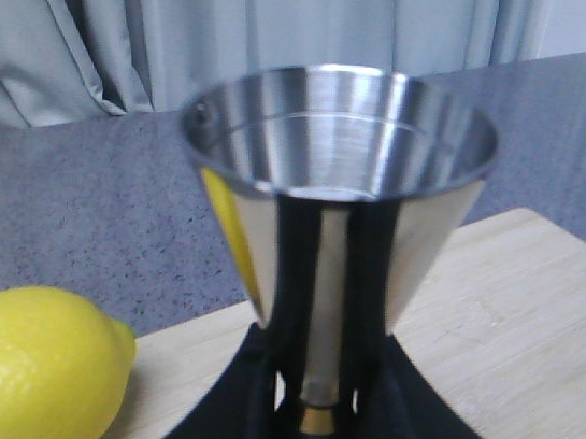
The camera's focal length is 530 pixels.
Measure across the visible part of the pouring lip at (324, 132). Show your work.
Physical size ≈ 4.7 cm
Opposite edges: (184, 132), (497, 132)
Size in pixels = 497 − 184 = 313 px
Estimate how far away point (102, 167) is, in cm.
43.5
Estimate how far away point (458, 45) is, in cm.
68.3
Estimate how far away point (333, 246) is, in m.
0.07
